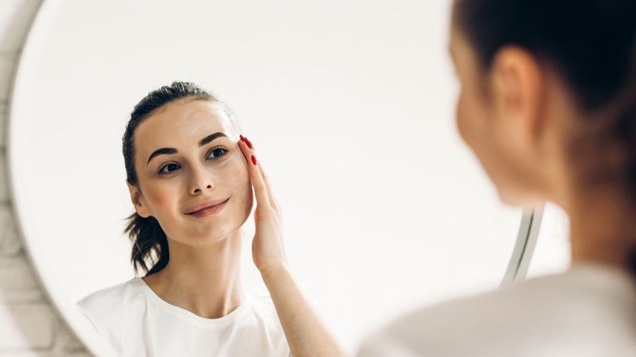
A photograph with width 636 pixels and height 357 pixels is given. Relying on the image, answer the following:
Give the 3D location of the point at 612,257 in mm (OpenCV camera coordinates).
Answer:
(154, 41, 382)

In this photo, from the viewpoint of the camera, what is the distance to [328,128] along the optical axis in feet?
3.55

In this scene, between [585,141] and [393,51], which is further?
[393,51]

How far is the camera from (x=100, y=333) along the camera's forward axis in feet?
2.99

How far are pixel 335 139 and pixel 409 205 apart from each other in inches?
6.3

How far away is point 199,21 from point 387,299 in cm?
48

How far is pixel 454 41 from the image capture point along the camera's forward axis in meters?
0.46

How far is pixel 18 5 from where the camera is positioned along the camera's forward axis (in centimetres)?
91

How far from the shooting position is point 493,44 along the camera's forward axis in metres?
0.42

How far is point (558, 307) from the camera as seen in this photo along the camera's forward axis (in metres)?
0.35

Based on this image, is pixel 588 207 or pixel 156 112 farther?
pixel 156 112

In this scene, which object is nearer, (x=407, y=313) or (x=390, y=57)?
(x=407, y=313)

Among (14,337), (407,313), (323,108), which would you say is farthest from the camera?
(323,108)

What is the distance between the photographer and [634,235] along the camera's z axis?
376 millimetres

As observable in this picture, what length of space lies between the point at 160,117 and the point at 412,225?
418 millimetres

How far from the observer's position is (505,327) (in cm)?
35

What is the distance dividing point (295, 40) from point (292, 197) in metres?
0.23

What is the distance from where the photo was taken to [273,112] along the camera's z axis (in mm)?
1036

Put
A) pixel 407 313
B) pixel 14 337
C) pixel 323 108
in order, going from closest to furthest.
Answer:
pixel 407 313 < pixel 14 337 < pixel 323 108

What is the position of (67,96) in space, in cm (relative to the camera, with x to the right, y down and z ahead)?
(-31, -10, 93)

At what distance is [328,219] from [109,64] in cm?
36

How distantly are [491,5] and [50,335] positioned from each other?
697 millimetres

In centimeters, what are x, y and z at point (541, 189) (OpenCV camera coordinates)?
(13, 1, 42)
